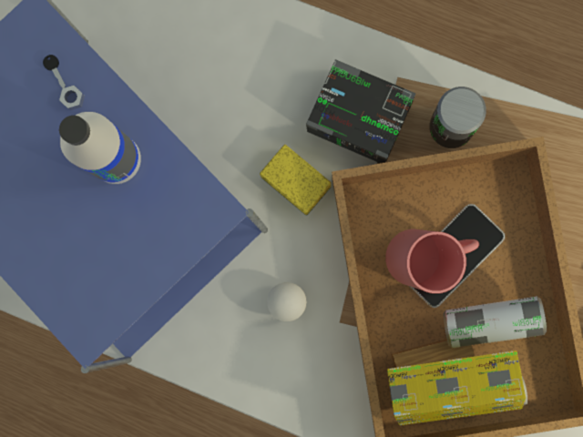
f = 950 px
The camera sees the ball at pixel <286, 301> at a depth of 134 centimetres.
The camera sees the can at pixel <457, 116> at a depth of 129 centimetres.
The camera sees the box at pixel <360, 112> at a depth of 136 centimetres.
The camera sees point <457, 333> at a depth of 129 centimetres.
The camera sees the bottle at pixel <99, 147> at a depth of 103 centimetres.
